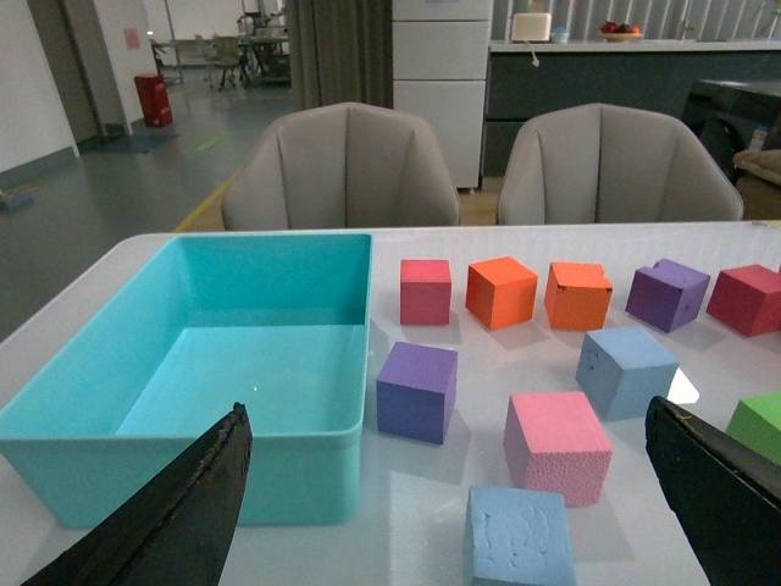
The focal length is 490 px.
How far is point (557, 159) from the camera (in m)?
1.02
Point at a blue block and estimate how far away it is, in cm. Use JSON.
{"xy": [625, 366], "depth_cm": 41.3}
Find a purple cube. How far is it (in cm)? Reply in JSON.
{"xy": [668, 289], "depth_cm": 54.4}
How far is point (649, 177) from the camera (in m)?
1.01
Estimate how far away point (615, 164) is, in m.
1.03
